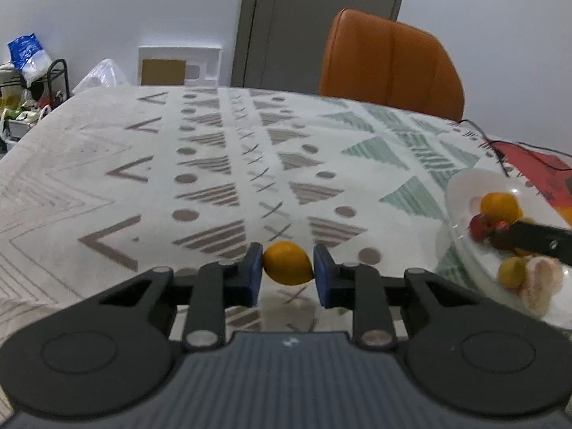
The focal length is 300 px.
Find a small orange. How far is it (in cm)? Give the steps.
Position in the image: (287, 264)
Edges: (280, 241), (292, 285)
Apparent size = √((292 - 280)² + (285 - 241)²) = 46 px
Physical size ≈ 2.2 cm
Depth = focal length × physical size / apparent size = 300 × 2.2 / 46 = 14.3 cm
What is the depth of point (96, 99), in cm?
33.9
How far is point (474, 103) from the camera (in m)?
1.03
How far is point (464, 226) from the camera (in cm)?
23.1
